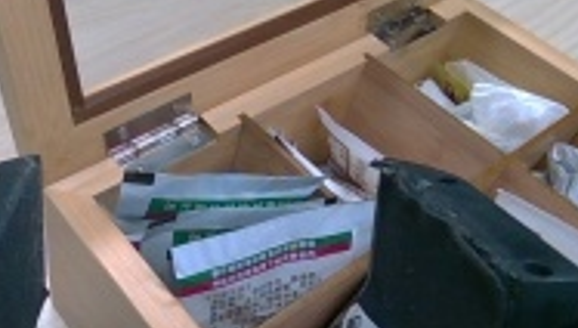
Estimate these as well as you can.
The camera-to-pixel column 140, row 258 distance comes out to 0.199 metres.
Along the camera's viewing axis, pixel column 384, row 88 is 0.289 metres out.
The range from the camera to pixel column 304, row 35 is 0.276 metres.
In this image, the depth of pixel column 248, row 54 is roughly 0.258 metres.
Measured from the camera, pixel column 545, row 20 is 0.478 metres away.
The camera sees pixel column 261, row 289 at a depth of 0.211 metres.
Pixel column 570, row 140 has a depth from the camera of 0.314 metres.
